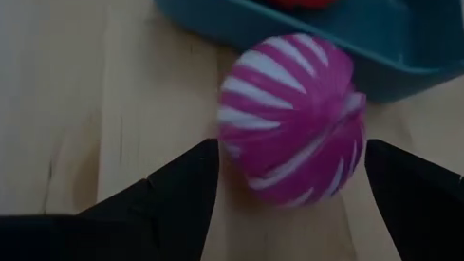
the teal tub at <405, 33> vert. offset from the tool axis, wrist cam	3.3 centimetres up
required lateral move for the teal tub at <405, 33>	Right
end effector approach offset of the teal tub at <405, 33>	8.3 centimetres
